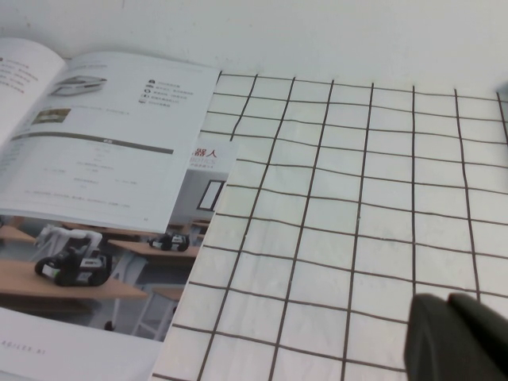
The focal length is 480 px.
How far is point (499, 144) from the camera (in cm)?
50.3
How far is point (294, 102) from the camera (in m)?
0.568
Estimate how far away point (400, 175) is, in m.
0.474
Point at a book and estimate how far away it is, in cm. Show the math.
Location: (104, 135)
Edges: (18, 128), (193, 149)
Span in pixels = sqrt((193 - 18)**2 + (149 - 128)**2) = 176 px
Actual span ~ 19.6 cm
Distance = focal length * actual span / span in pixels = 480 * 19.6 / 176 = 53.5 cm
